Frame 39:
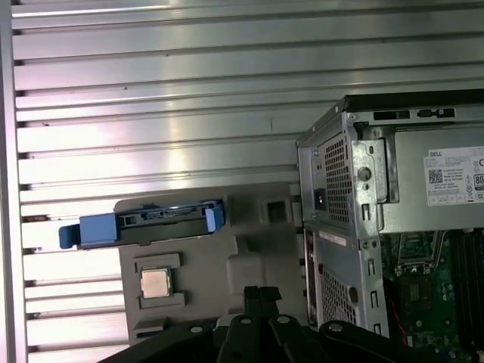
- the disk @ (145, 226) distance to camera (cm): 22.1
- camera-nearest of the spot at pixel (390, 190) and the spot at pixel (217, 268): spot at pixel (390, 190)
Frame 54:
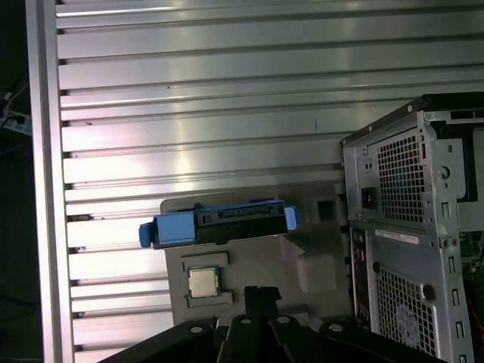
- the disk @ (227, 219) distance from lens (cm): 22.2
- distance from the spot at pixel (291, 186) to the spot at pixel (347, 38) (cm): 21.0
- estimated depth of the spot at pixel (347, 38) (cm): 39.2
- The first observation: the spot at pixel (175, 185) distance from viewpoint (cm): 37.9
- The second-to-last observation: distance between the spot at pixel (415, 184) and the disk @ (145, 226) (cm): 20.4
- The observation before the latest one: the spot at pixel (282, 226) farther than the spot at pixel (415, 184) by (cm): 15.1
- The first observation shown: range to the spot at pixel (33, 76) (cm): 38.1
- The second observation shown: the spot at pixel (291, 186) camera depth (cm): 37.9
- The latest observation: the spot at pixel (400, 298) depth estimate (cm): 26.5
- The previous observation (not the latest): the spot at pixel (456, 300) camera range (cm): 35.9
